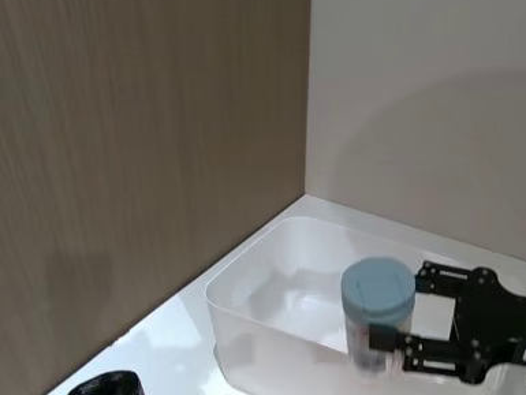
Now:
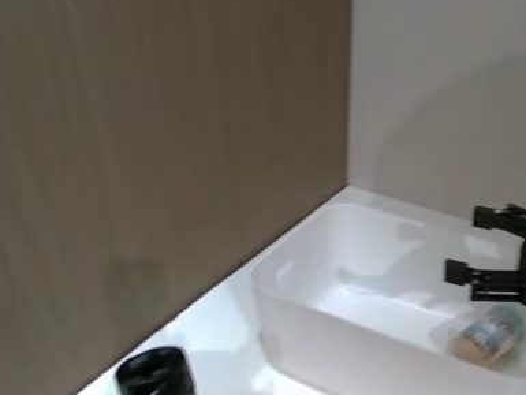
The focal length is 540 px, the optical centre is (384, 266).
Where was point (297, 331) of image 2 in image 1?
[254, 348]
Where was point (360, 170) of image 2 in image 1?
[317, 176]
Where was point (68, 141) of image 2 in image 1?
[13, 154]
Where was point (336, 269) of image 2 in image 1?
[294, 283]
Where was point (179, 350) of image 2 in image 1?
[134, 374]
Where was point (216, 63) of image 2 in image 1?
[171, 73]
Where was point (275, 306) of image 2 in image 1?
[232, 323]
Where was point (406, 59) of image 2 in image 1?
[364, 72]
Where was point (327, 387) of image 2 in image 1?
out of view
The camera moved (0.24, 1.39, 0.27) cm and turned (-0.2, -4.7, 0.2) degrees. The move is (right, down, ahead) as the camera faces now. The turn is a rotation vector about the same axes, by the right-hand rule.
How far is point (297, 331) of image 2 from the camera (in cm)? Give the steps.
In image 1: (254, 348)
Lens distortion: small
Corrected for the turn = (254, 348) rotated by (0.2, 4.7, -0.2) degrees = (300, 345)
Parallax in y = 345 − 331 = 14 px
Pixels from centre = 345 − 266 = 79 px
Depth = (focal length × move down − pixels from centre × move ahead) / parallax = (540 × 1.39 − 79 × 0.27) / 14 = (750.6 − 21.33) / 14 = 729.27 / 14 = 52.1 cm
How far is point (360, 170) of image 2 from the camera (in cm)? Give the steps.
In image 1: (317, 176)
Lens distortion: small
Corrected for the turn = (317, 176) rotated by (0.2, 4.7, -0.2) degrees = (361, 175)
Parallax in y = 175 − 170 = 5 px, too small to triangulate
Estimated depth ≈ 91.9 cm
